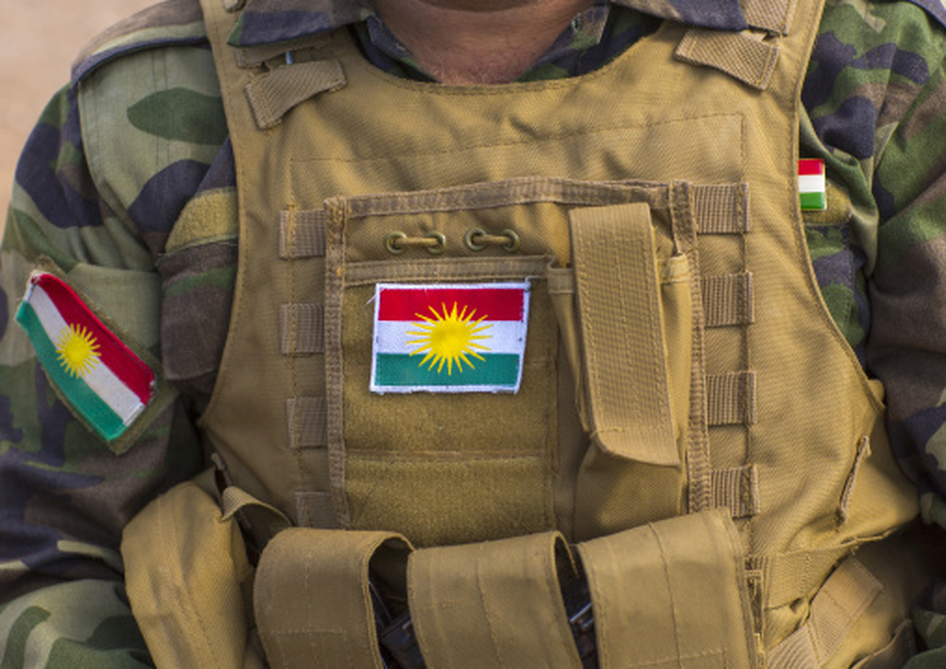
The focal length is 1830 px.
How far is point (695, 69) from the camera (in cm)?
99.6
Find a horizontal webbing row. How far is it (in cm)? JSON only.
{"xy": [518, 191], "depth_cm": 97.3}
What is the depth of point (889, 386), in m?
1.010
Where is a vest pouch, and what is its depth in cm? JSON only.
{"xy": [632, 368], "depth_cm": 94.2}
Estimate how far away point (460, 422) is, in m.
0.982
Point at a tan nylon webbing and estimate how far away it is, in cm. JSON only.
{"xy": [622, 332], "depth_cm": 94.2}
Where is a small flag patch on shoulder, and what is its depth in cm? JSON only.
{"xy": [84, 356], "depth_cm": 105.2}
